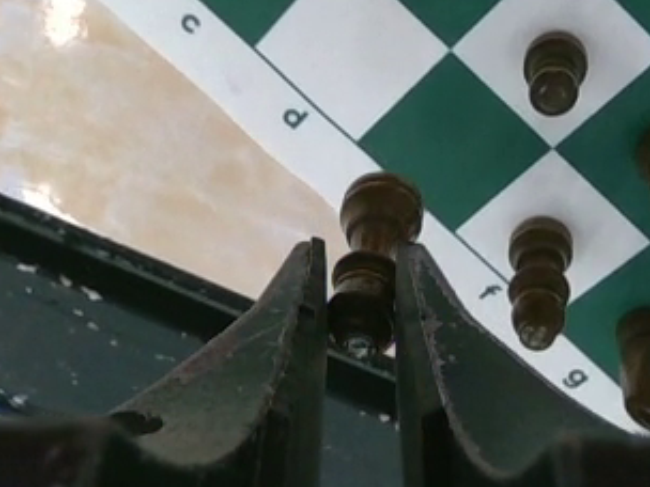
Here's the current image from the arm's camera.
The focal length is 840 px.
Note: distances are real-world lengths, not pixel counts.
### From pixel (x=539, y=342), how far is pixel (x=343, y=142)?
7.5cm.

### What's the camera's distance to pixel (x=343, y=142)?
22.7cm.

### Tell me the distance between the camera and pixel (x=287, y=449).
7.2cm.

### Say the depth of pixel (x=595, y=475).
3.5cm.

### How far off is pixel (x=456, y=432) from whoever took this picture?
7.1cm.

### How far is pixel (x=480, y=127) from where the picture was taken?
21.4cm.

